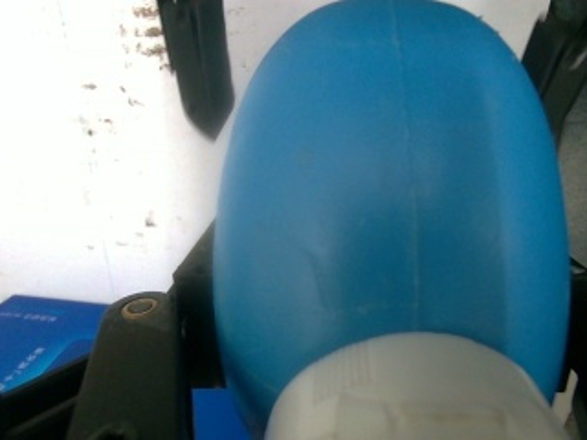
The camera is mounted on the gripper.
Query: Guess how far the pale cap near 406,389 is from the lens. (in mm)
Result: 49
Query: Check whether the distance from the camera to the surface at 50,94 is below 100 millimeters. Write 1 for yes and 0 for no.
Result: 0
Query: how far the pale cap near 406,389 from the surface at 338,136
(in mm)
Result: 39
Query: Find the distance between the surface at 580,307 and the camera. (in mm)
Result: 74
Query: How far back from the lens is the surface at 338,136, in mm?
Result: 64
